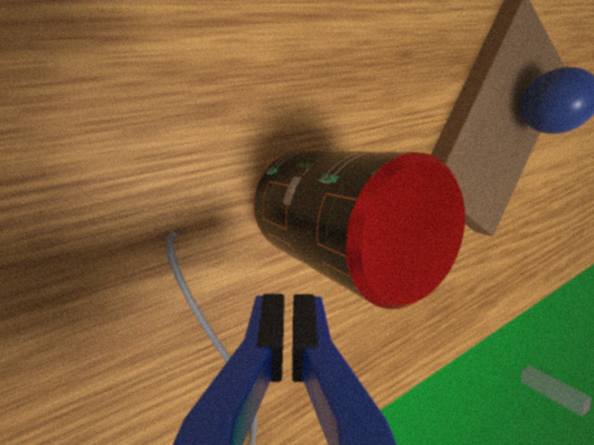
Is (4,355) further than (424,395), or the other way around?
(424,395)

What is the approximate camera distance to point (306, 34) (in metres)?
0.22

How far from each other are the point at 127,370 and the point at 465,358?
7.058 feet

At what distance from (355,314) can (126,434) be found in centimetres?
18.9

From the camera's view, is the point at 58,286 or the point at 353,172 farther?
the point at 58,286

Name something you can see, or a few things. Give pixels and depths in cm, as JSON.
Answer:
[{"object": "ball", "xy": [559, 100], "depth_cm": 27.7}, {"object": "can", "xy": [366, 220], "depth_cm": 13.4}, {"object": "box", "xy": [494, 114], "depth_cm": 30.3}]

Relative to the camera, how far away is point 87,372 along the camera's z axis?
0.646ft

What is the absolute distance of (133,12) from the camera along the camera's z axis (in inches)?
6.85

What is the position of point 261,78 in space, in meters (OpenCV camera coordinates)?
(-0.023, -0.092, 0.214)

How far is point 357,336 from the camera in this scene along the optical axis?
30.2 cm

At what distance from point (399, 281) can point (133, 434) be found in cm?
20.1

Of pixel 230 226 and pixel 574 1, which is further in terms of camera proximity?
pixel 574 1

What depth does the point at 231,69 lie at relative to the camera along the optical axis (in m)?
0.20

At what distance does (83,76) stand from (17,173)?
58 mm

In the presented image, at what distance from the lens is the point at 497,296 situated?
16.01 inches

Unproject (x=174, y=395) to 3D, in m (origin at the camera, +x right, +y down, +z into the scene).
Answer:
(-0.083, 0.117, 0.226)

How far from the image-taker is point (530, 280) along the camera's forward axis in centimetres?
43.9

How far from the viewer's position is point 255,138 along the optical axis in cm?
21.9
